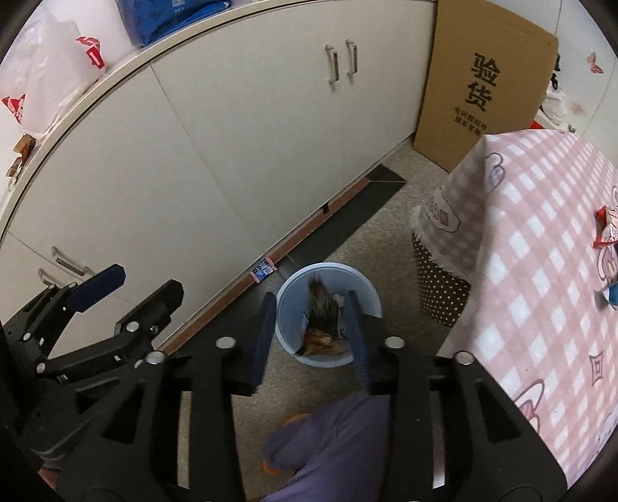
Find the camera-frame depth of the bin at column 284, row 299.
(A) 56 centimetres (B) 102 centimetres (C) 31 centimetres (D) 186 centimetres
(A) 56 centimetres
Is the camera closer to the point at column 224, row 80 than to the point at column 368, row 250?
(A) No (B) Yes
(B) Yes
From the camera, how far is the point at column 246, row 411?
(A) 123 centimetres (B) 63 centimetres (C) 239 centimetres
(B) 63 centimetres
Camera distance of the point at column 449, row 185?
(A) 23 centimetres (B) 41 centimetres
(A) 23 centimetres
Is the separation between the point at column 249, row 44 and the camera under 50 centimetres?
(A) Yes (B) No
(A) Yes
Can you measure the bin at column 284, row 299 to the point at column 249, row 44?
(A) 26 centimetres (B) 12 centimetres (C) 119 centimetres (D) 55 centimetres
(D) 55 centimetres
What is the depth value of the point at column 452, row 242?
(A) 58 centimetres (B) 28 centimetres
(B) 28 centimetres
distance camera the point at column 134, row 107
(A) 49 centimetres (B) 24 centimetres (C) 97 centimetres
(B) 24 centimetres
